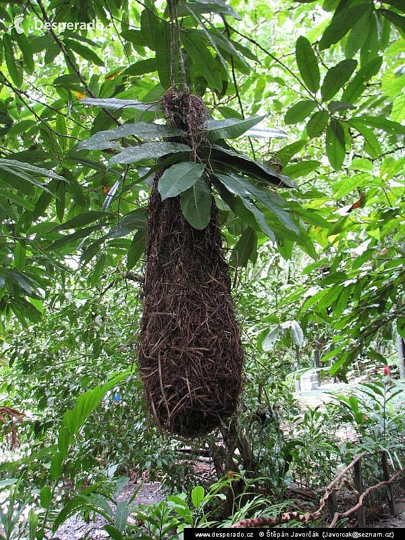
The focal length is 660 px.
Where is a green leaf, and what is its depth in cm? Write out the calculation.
Position in the image: (127, 131)
Edges: (77, 145), (181, 130)
Size in the image = √((181 − 77)² + (145 − 130)²) = 105 px
Actual size ≈ 23.0 cm
Depth = focal length × actual size ÷ size in the image = 660 × 23.0 ÷ 105 = 144.6 cm
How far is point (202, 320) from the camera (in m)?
1.674
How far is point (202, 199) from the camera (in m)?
1.508
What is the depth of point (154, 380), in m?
1.665
